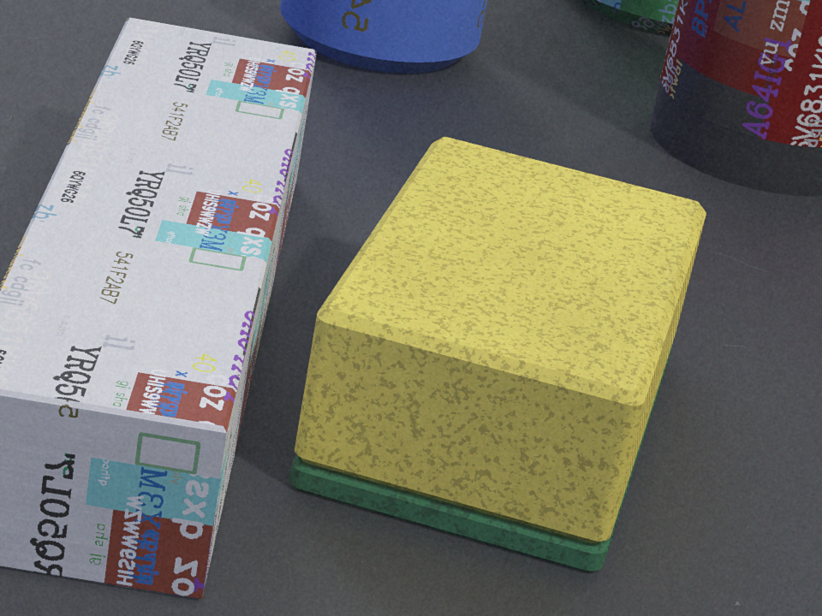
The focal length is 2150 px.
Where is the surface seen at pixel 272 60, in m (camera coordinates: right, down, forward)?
(-0.034, -0.060, 0.520)

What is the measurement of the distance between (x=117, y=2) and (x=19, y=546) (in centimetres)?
29.2

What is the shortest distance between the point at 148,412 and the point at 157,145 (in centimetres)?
11.1

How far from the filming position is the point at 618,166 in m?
0.59

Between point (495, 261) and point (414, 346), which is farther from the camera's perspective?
point (495, 261)

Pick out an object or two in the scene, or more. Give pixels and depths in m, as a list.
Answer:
- sponge (498, 352): 0.400 m

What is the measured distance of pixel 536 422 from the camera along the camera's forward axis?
401 mm

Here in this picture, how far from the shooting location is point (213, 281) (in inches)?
16.31

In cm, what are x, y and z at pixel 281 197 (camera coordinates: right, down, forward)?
(-2.7, -2.3, 45.4)

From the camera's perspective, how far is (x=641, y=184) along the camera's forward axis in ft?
1.92

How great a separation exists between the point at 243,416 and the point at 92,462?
0.244 feet

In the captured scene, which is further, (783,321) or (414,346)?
(783,321)

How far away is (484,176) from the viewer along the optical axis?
0.47 m

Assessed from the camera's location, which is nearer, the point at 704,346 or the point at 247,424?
the point at 247,424

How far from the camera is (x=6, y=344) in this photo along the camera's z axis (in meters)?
0.38

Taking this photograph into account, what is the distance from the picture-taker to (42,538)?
0.38m

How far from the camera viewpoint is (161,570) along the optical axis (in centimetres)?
38.2

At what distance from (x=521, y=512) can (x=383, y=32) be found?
0.24m
